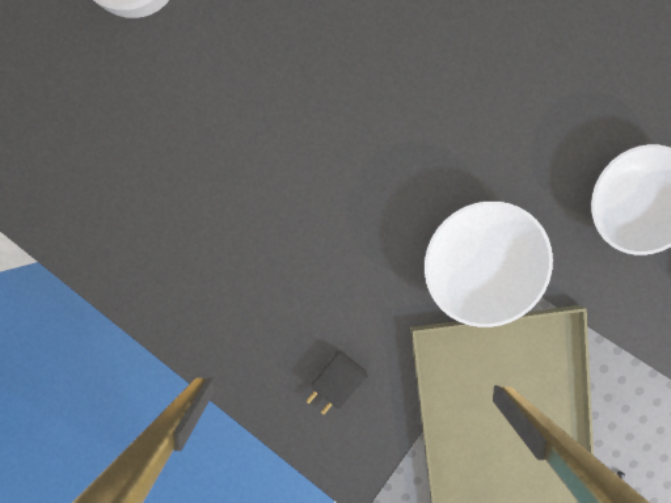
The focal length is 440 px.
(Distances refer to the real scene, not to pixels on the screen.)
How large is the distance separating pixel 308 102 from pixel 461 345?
0.910ft

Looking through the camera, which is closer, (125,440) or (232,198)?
(232,198)

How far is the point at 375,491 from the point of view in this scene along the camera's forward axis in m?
0.463

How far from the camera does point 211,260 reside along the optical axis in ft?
1.392

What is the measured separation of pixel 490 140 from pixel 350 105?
0.443ft

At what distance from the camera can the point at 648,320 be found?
434 mm

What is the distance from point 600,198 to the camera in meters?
0.410

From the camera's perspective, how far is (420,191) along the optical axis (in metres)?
0.414

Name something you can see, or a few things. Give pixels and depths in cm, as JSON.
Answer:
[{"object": "charger", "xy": [337, 380], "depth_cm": 42.8}, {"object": "bowl", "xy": [488, 263], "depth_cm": 42.0}, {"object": "tray", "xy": [468, 414], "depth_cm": 44.5}]

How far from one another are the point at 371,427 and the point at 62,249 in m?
0.356

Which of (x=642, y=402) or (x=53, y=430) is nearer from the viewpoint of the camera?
(x=642, y=402)

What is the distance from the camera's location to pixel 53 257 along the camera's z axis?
42.4 cm

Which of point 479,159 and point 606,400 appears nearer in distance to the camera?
point 479,159

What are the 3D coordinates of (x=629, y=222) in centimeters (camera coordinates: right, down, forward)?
(28.0, -2.8, 41.5)

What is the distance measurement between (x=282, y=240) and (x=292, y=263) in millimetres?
25

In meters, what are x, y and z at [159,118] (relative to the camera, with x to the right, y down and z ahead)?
(-0.164, -0.123, 0.404)

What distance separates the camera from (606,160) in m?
0.410

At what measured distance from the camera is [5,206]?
41.6cm
